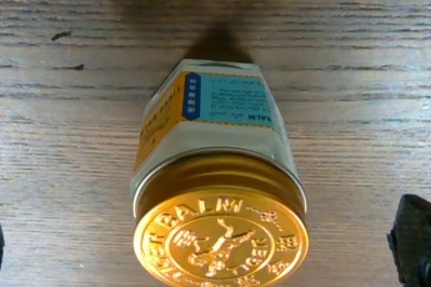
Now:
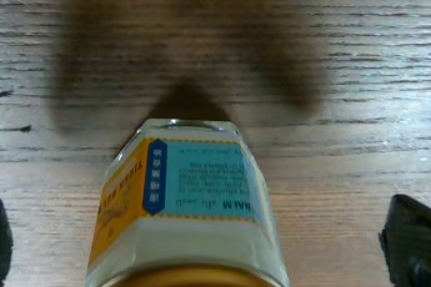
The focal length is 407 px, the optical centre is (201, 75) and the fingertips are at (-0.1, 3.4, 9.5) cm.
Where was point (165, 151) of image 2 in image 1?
[199, 80]
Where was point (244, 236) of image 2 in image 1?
[266, 138]
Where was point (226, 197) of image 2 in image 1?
[251, 112]
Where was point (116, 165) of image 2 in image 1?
[155, 99]
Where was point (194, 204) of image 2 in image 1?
[224, 115]
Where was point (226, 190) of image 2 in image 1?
[251, 107]
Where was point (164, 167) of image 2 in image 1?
[198, 91]
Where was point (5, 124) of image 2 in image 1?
[62, 62]
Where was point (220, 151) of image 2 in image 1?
[245, 82]
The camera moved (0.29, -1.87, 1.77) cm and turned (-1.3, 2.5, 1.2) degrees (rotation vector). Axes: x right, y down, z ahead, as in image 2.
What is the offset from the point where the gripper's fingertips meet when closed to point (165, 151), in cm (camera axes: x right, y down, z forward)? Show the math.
Match in image 1: (199, 80)
Lens distortion: small
Without the rotation = (199, 80) rotated by (1.3, -2.5, -1.2) degrees = (181, 71)
Shift in y = 71 - 151 = -80 px
Pixels from centre = 71 - 75 = -4 px
Depth = (focal length * move down - pixels from centre * move ahead) / shift = (407 * (-1.87) - (-4) * 1.77) / (-80) = (-761.09 - (-7.08)) / (-80) = -754.01 / (-80) = 9.4 cm
Right of the camera = (x - centre x) * depth / focal length = (165 - 201) * 9.4 / 407 = -0.8 cm
Down from the camera = (y - centre y) * depth / focal length = (151 - 75) * 9.4 / 407 = 1.8 cm
Offset = (right, down, depth) - fingertips = (-0.8, 1.8, 9.4) - (-0.1, 3.4, 9.5) = (-0.7, -1.6, -0.1) cm
Would the fingertips close on that exact spot? maybe
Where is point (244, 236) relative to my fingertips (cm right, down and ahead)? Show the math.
Match in image 1: (266, 138)
Lens distortion: small
Without the rotation = (266, 138) rotated by (1.3, -2.5, -1.2) degrees = (249, 127)
Shift in y = 127 - 236 = -109 px
Pixels from centre = 127 - 75 = 52 px
Depth = (focal length * move down - pixels from centre * move ahead) / shift = (407 * (-1.87) - 52 * 1.77) / (-109) = (-761.09 - 92.04) / (-109) = -853.13 / (-109) = 7.8 cm
Right of the camera = (x - centre x) * depth / focal length = (244 - 201) * 7.8 / 407 = 0.8 cm
Down from the camera = (y - centre y) * depth / focal length = (236 - 75) * 7.8 / 407 = 3.1 cm
Offset = (right, down, depth) - fingertips = (0.8, 3.1, 7.8) - (-0.1, 3.4, 9.5) = (0.9, -0.3, -1.7) cm
Would the fingertips close on that exact spot? yes
